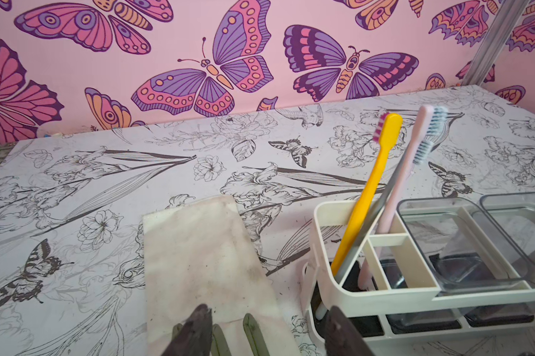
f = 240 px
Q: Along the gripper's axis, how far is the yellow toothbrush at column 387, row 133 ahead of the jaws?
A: around 115 mm
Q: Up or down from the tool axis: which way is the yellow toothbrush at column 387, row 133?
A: up
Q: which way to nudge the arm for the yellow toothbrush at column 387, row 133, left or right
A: right
